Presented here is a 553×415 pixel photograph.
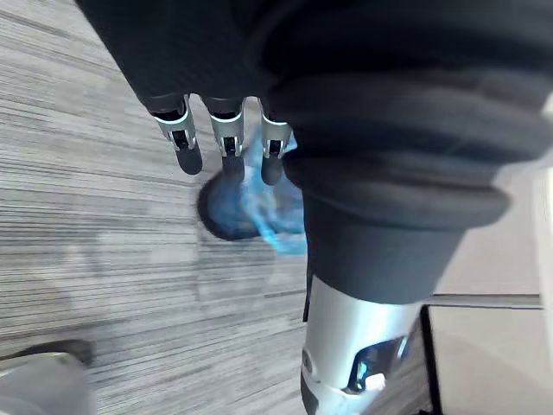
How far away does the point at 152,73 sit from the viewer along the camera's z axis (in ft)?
0.259

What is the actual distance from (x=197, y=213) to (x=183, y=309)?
224 millimetres

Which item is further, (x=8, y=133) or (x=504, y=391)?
(x=504, y=391)

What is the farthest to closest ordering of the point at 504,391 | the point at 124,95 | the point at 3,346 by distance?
the point at 504,391 > the point at 124,95 > the point at 3,346

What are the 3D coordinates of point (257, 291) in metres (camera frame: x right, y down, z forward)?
(-0.068, 0.206, 0.705)

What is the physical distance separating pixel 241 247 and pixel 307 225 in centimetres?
65.1

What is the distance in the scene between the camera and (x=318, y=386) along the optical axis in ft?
0.227

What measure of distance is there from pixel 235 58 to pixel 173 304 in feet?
2.017

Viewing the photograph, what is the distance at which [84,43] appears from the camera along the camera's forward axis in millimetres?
556

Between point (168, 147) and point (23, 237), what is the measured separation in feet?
1.047

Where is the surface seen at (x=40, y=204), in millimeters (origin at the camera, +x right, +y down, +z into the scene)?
(-445, -20, 479)

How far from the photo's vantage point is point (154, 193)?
23.44 inches

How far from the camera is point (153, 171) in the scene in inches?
23.65

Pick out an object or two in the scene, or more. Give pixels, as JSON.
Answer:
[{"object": "bin", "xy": [234, 211]}]

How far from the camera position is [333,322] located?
62 millimetres

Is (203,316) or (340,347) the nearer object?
(340,347)

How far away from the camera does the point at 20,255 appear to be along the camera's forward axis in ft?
1.488

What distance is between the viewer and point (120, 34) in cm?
6.5
